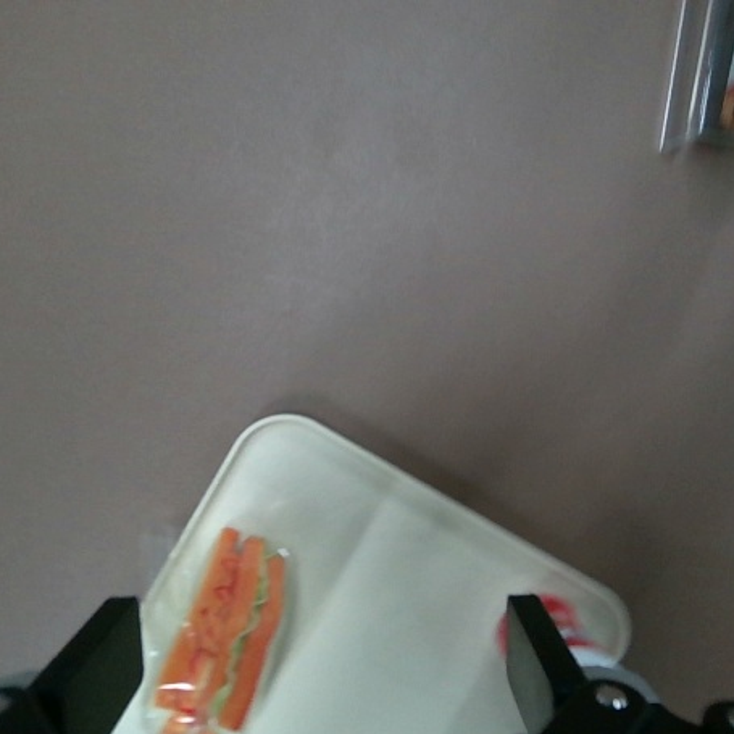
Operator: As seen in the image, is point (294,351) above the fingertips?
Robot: yes
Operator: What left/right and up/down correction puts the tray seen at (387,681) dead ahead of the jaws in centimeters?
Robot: right: 2.1; down: 16.0
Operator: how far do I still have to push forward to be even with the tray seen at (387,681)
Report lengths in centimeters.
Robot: 21.5
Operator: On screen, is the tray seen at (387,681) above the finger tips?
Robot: no
